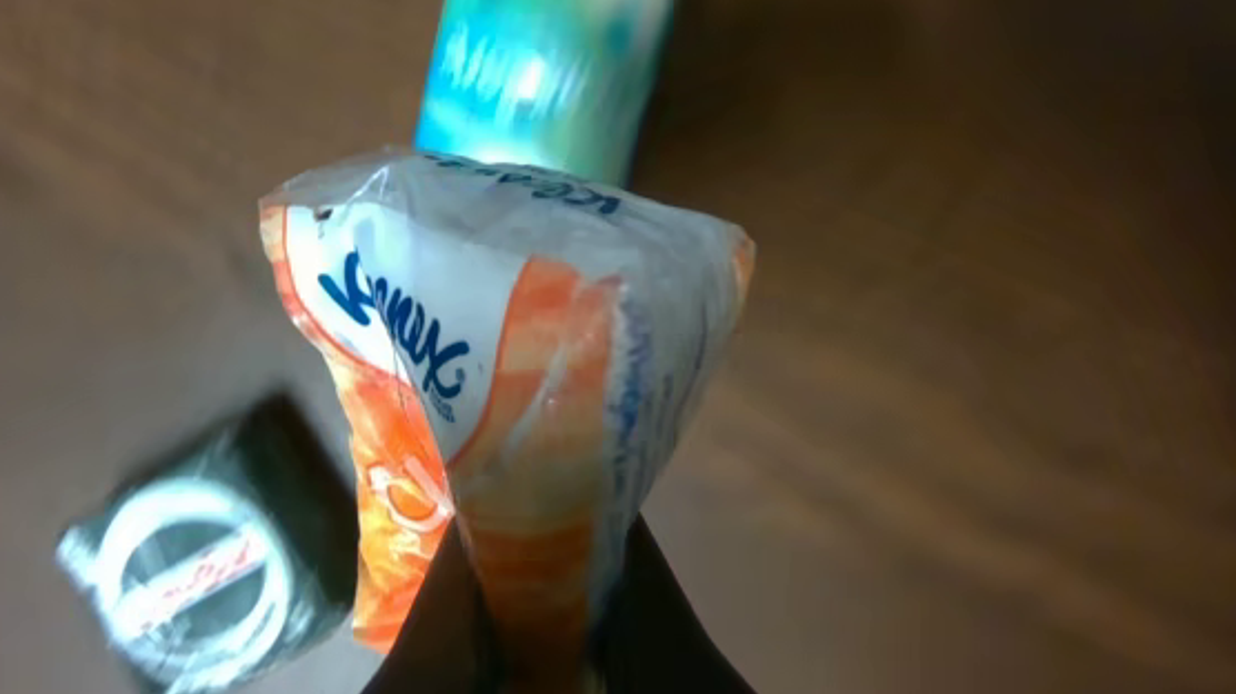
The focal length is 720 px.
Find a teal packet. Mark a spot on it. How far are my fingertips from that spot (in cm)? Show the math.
Where the fingertips would meet: pixel (523, 568), depth ≈ 9.5 cm
Teal packet: pixel (559, 3), depth ≈ 16.3 cm
Ahead = object depth − fingertip depth = 16.3 − 9.5 = 6.8 cm
Right of the fingertips ≈ 0.8 cm
Down from the fingertips ≈ -10.3 cm
Distance = √(ahead² + right² + down²) = √(6.8² + 0.8² + (-10.3)²) = 12.4 cm
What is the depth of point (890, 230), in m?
0.191
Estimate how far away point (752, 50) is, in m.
0.189
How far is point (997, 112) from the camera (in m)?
0.185
